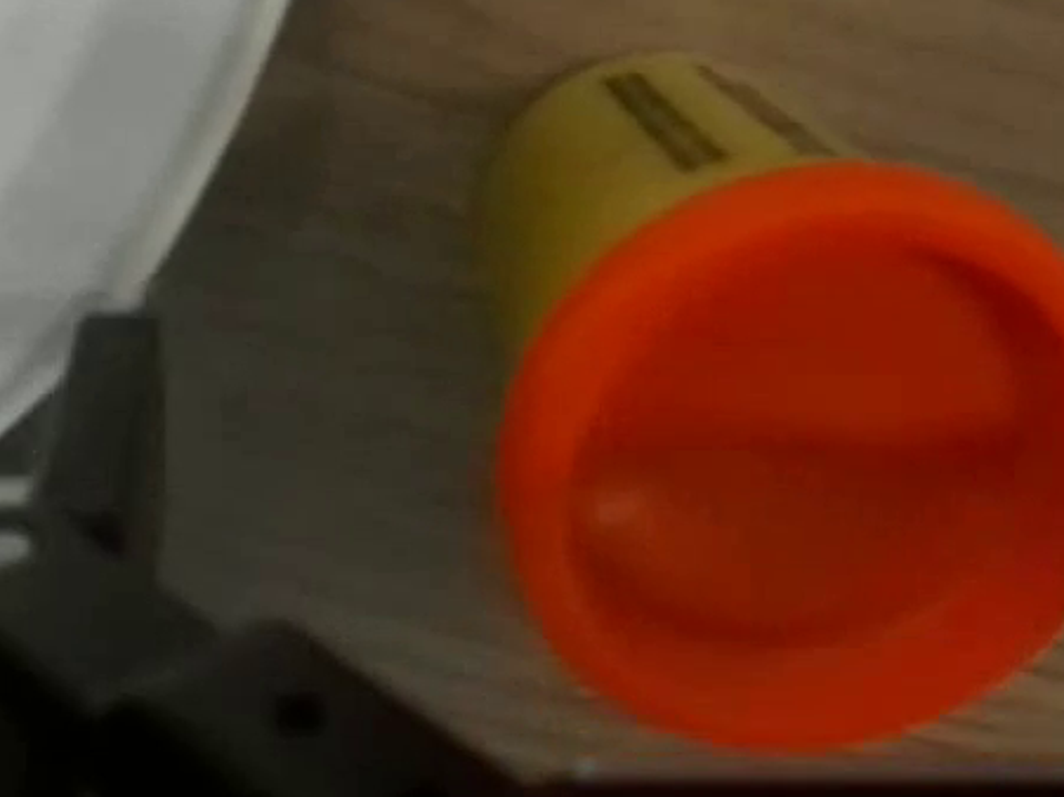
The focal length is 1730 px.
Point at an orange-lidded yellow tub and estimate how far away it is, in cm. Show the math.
Location: (831, 449)
Opposite edges: (637, 719), (892, 166)
Apparent span = √((892 - 637)² + (719 - 166)²) = 609 px
True span ≈ 4.9 cm
Distance = focal length × true span / apparent span = 1730 × 4.9 / 609 = 13.9 cm
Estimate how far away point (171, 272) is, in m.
0.184
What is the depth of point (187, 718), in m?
0.090
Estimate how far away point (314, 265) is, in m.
0.185
